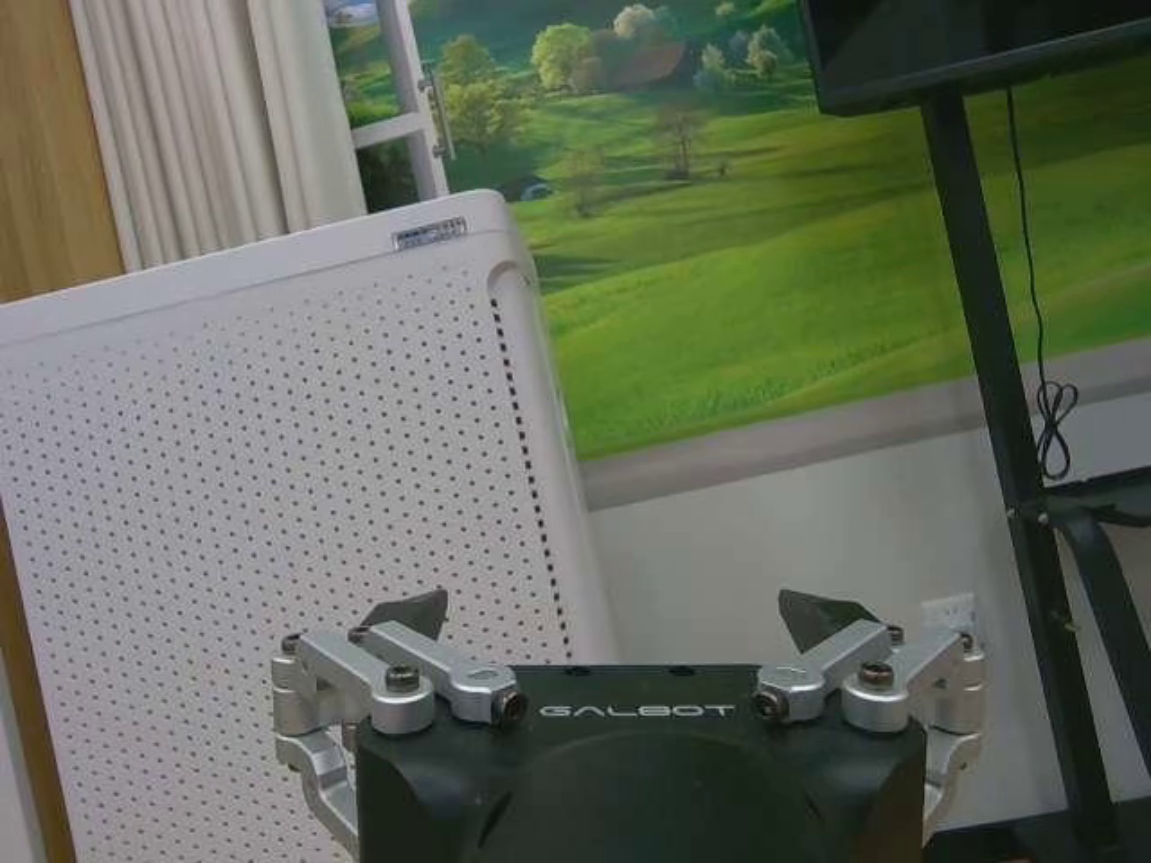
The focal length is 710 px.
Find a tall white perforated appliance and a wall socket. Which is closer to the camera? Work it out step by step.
Tall white perforated appliance: at (270, 439), depth ≈ 66.4 cm
Wall socket: at (954, 612), depth ≈ 112.3 cm
Compare the depths: 66.4 < 112.3
Closer: tall white perforated appliance
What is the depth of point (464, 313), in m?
0.651
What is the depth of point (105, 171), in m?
1.042
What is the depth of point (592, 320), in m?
1.161
